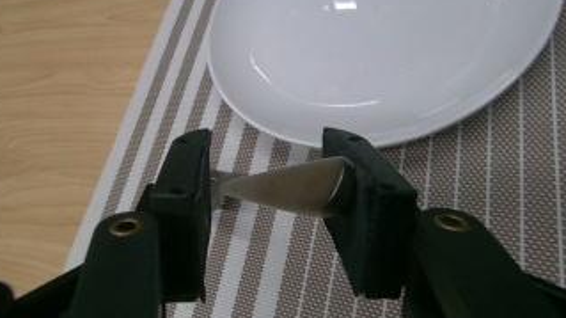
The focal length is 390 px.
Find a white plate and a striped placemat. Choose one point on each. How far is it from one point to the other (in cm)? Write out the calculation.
White plate: at (384, 22), depth ≈ 23.9 cm
Striped placemat: at (517, 167), depth ≈ 17.9 cm
Gap across the image ≈ 9.4 cm
Depth gap = 23.9 - 17.9 = 6.0 cm
Distance = √(gap across the image² + depth gap²) = √(9.4² + 6.0²) = 11.2 cm
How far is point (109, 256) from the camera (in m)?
0.063
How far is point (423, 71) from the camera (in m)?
0.215
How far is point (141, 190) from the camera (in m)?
0.262
